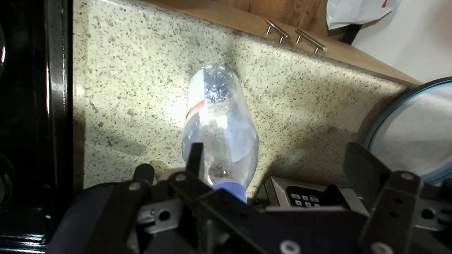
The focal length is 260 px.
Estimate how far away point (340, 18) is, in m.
1.02
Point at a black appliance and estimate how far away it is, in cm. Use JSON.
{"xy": [36, 191], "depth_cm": 42.3}
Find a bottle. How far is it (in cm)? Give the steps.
Location: (219, 126)
Edges: (184, 128), (257, 136)
Size in pixels = √((257 - 184)² + (136 - 128)²) = 73 px
True size ≈ 7.5 cm
Depth = focal length × true size / size in pixels = 260 × 7.5 / 73 = 26.7 cm
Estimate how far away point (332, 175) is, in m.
0.54
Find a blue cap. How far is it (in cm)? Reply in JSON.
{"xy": [236, 186], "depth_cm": 20.4}
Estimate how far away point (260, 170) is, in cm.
51.5
